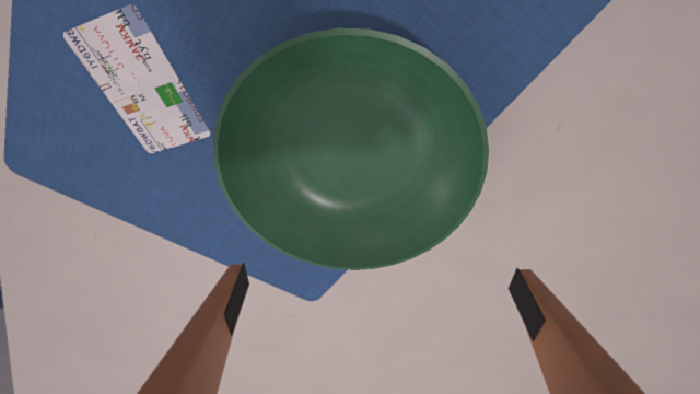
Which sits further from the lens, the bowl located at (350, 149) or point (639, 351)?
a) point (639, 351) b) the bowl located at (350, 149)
a
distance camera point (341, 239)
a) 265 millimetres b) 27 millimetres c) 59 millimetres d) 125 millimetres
a
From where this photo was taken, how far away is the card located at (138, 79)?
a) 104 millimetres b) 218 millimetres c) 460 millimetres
b
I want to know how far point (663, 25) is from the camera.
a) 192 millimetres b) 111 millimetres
a
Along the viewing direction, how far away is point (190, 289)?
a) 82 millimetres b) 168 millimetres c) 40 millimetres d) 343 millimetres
d
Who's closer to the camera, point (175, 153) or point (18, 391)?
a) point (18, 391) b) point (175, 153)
b
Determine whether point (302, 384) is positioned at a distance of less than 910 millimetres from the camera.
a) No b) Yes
b
